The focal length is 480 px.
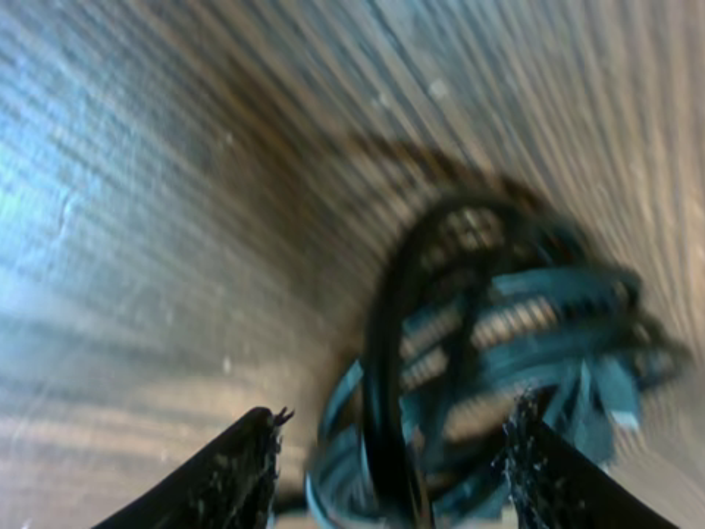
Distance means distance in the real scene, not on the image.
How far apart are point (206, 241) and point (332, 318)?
3.6 centimetres

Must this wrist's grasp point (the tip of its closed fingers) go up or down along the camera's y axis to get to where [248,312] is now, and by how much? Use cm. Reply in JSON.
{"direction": "up", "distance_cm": 2.3}

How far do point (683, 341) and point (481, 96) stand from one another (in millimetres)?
147

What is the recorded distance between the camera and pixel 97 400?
0.385ft

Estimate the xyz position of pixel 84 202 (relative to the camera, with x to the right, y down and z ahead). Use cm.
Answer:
(-4.5, -1.1, 8.5)

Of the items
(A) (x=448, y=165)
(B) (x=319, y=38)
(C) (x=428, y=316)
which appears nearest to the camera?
(B) (x=319, y=38)

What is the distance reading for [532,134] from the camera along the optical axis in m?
0.096

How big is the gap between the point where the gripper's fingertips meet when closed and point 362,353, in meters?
0.036

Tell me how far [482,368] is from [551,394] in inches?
1.36

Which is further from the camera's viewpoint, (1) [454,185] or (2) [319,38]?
(1) [454,185]

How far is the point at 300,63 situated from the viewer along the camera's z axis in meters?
0.078

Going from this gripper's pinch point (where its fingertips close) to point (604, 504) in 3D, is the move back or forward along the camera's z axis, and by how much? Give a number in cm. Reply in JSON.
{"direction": "back", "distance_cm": 3.8}

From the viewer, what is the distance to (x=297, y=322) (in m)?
0.116

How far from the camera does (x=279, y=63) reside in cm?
7.7

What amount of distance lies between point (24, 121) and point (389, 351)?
0.081 metres

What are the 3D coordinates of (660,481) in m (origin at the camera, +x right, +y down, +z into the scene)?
(0.197, 0.139, 0.285)

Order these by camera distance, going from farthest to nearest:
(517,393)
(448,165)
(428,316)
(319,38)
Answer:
(517,393), (428,316), (448,165), (319,38)

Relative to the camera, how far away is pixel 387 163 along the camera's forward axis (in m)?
0.093

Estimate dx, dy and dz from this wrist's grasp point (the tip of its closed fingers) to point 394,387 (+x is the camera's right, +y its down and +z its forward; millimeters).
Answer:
(2, -4, 20)

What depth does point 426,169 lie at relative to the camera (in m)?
0.096

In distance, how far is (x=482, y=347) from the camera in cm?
13.1

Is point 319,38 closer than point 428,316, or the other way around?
point 319,38

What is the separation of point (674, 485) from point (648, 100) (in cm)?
31.9

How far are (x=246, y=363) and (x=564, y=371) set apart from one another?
0.091 m

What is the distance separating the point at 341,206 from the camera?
0.318 feet

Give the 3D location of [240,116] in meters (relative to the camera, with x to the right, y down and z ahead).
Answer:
(-0.018, -0.024, 0.081)

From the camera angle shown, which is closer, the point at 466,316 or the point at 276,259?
the point at 276,259
